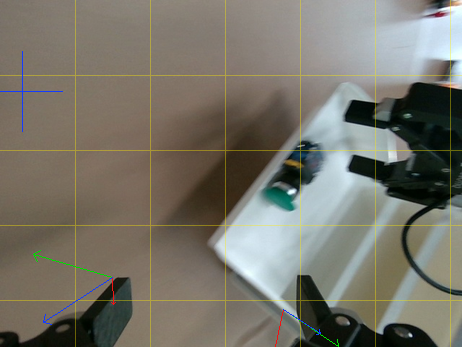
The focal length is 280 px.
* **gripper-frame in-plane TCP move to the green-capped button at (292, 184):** 8.2 centimetres to the right, 3.7 centimetres up
